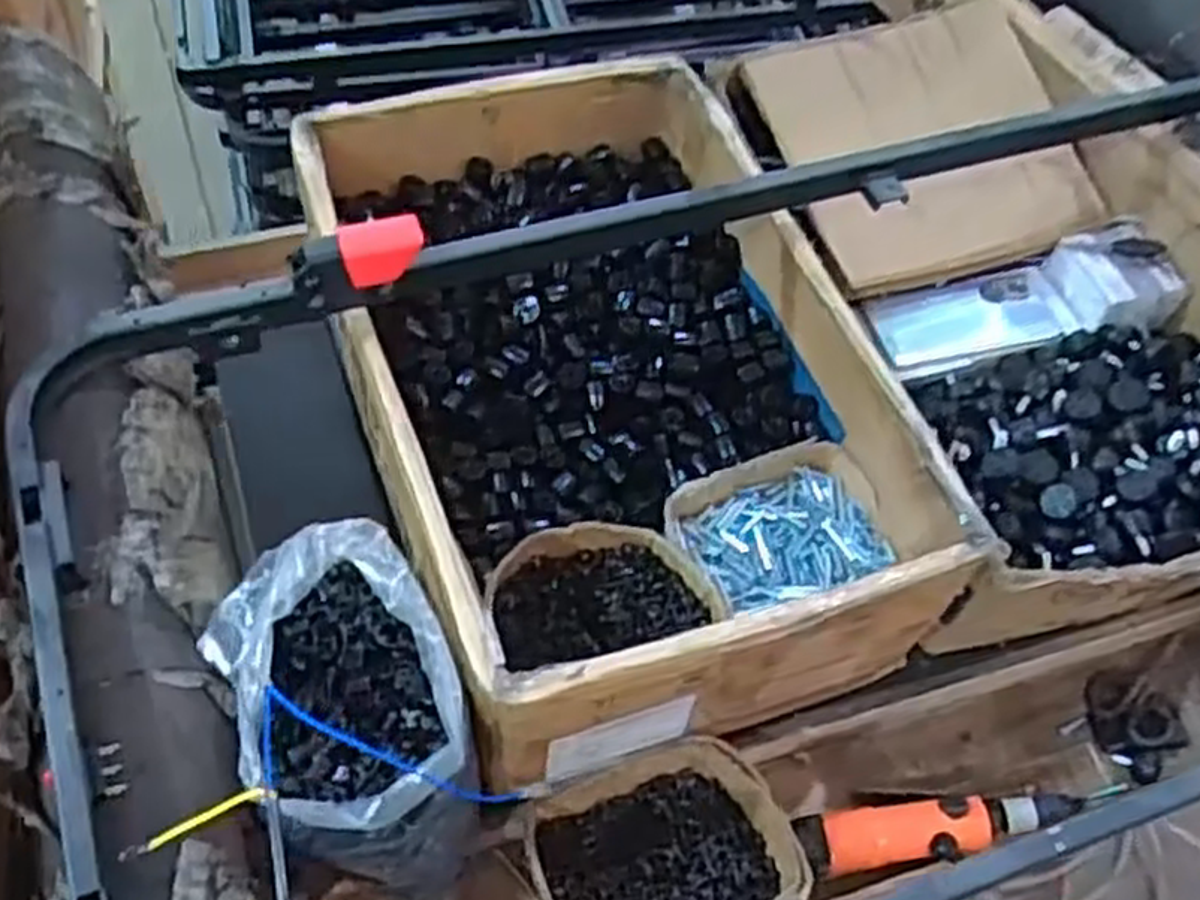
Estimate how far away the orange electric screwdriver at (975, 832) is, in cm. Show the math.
Opposite edges: (802, 843), (1125, 790)
True size across the line of sight: about 23.2 cm
Apparent size = sqrt((1125 - 802)^2 + (843 - 790)^2) = 327 px
Focal length: about 1120 px
Distance from the camera = focal length * true size / apparent size = 1120 * 23.2 / 327 = 79.5 cm
